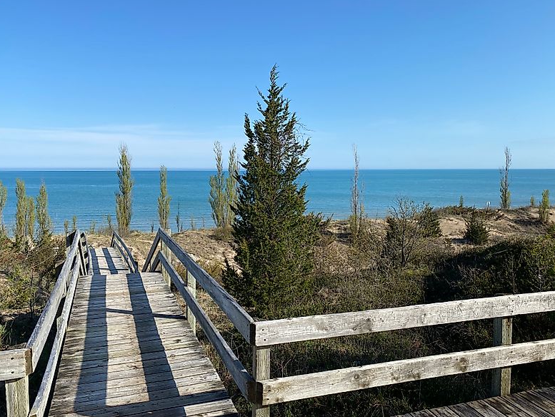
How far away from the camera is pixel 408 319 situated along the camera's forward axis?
3.18 meters

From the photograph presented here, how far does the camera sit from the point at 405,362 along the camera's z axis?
319 cm

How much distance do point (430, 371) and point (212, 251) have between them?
1805 cm

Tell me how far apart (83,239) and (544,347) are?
11.7 metres

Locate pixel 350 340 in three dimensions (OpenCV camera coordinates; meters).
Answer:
(1.33, 2.41, 7.46)

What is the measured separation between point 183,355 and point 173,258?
1456 centimetres

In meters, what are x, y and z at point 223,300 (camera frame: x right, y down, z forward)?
(-0.46, 0.79, 3.51)

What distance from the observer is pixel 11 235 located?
107 ft

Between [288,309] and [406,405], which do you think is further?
[288,309]

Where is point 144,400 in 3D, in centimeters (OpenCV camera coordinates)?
(-117, 170, 360)

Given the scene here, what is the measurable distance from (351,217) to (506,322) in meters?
21.0

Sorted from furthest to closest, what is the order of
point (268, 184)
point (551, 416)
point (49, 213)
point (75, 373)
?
point (49, 213) > point (268, 184) > point (75, 373) > point (551, 416)

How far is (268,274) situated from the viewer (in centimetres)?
1030

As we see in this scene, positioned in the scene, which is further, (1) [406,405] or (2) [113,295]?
(2) [113,295]

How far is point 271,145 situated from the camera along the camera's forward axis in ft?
37.4

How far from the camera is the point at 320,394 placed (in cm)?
293

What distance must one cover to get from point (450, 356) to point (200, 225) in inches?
1794

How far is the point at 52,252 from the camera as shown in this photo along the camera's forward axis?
13551 millimetres

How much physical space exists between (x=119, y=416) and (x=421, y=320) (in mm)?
2572

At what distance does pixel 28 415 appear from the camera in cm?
250

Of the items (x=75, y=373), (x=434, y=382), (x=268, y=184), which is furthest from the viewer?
(x=268, y=184)

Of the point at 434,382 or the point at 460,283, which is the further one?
the point at 460,283

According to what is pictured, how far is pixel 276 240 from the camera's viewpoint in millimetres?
10653
